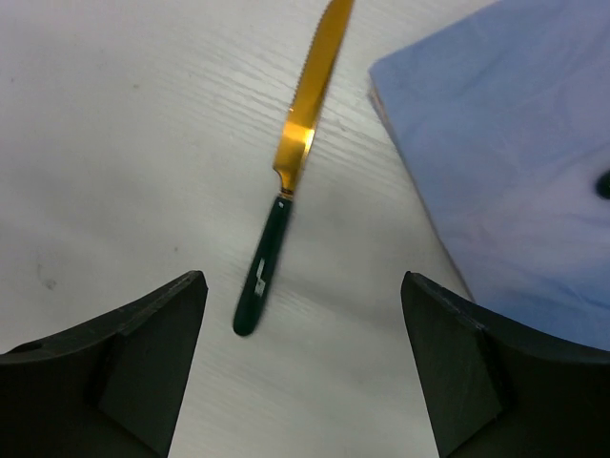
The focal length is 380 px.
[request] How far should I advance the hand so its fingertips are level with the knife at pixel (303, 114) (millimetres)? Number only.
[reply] 90
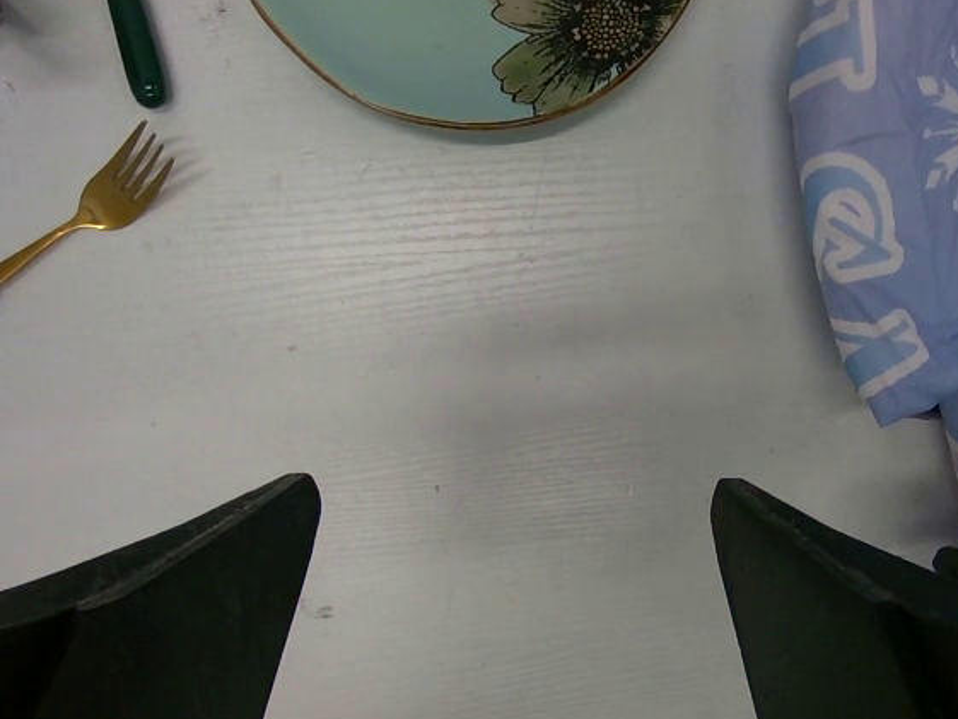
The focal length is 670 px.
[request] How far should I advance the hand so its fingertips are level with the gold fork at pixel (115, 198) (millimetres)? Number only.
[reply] 170
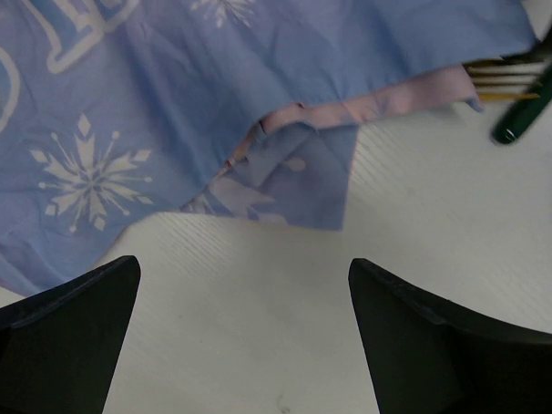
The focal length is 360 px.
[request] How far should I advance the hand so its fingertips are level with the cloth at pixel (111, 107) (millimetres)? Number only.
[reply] 124
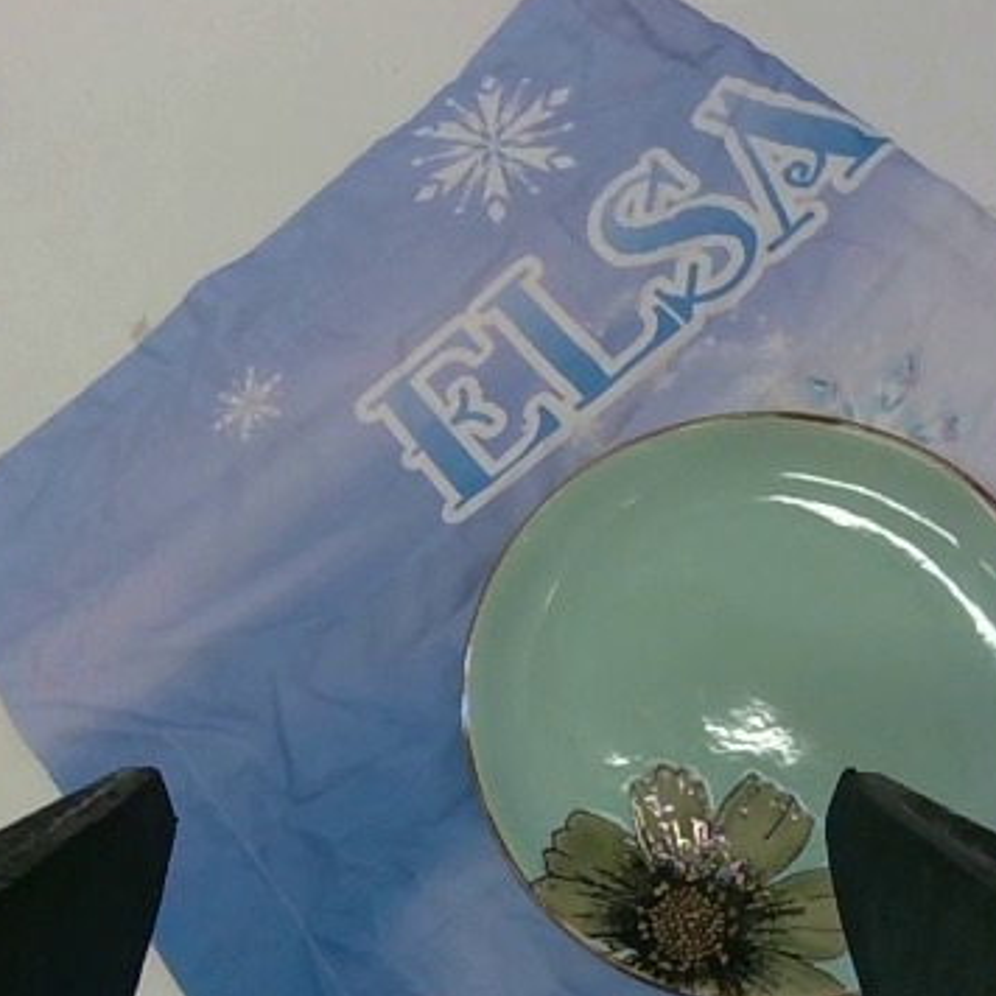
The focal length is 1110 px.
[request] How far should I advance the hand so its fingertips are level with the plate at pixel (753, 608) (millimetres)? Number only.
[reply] 174
